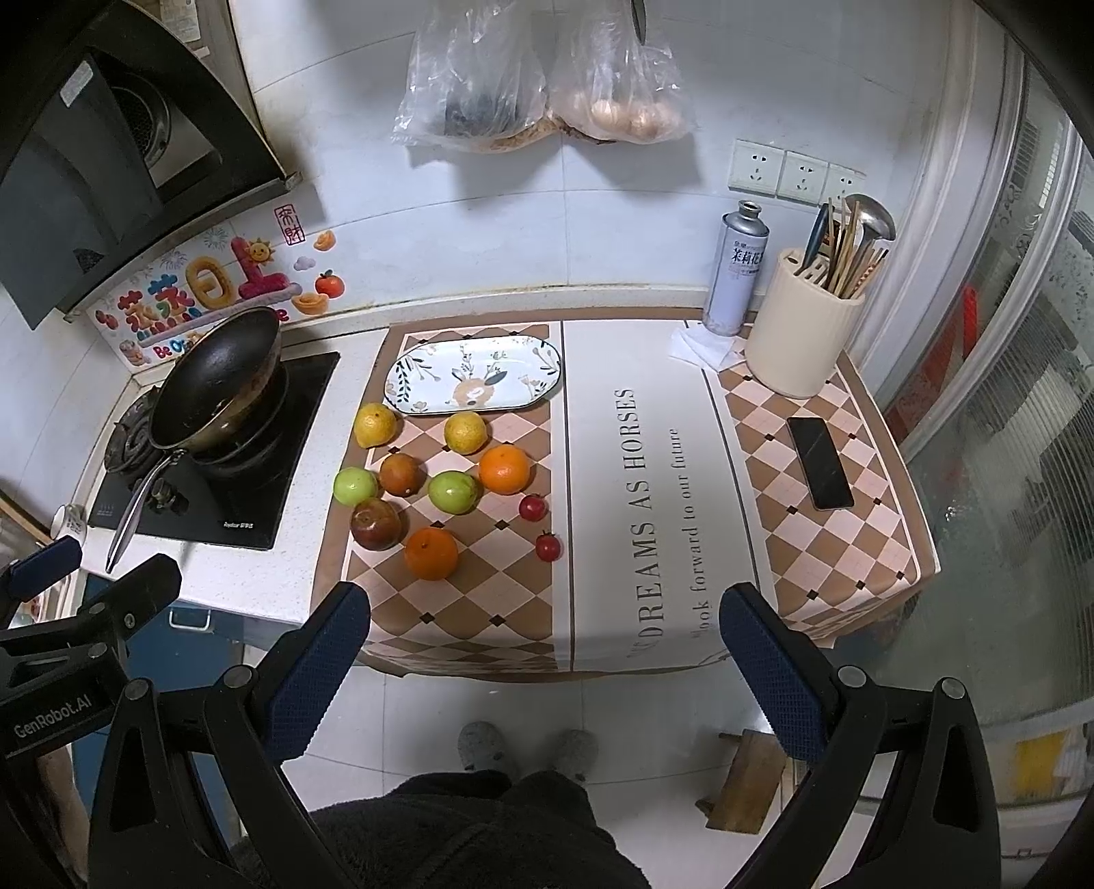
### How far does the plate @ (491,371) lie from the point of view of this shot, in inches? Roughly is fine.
~26 in

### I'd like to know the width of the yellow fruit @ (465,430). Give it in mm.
~56 mm

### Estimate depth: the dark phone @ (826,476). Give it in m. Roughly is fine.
~0.51 m

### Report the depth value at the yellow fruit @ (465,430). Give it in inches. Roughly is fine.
~21 in

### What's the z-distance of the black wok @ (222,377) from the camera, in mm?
~623 mm

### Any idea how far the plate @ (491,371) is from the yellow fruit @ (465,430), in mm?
~151 mm

